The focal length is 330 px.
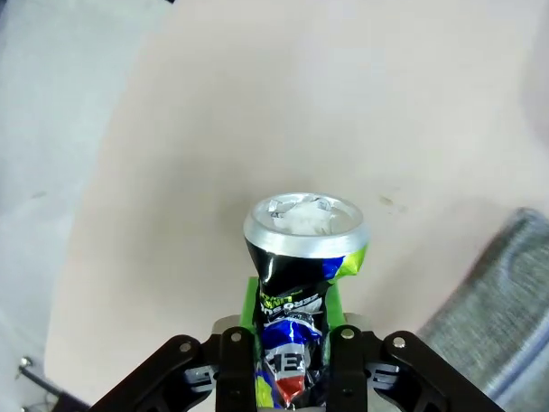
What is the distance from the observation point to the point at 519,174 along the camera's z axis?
0.628 ft

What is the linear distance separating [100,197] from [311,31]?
161mm

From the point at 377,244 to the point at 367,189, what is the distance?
0.126ft

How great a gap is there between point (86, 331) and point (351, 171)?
0.774 feet

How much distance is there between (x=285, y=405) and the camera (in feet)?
0.341

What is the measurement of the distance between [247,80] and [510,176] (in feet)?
0.627

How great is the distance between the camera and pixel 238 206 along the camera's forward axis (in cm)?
19.3

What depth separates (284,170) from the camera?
187 mm

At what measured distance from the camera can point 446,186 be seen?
193 millimetres

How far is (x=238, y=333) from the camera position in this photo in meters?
0.104

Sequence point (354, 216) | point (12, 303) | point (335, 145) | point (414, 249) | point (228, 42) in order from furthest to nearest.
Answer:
point (12, 303) → point (414, 249) → point (335, 145) → point (228, 42) → point (354, 216)

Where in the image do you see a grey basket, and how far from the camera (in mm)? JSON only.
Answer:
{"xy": [509, 298], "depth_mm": 176}

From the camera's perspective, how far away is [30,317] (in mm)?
1264

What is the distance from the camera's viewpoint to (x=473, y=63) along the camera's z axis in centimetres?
16.7

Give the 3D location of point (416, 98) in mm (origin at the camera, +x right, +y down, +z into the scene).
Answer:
(84, -64, 175)

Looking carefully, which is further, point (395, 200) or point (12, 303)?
point (12, 303)

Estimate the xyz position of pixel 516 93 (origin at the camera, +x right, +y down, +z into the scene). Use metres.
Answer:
(0.167, -0.078, 0.172)

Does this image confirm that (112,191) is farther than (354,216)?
Yes

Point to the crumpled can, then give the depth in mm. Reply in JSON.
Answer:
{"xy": [302, 262], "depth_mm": 119}
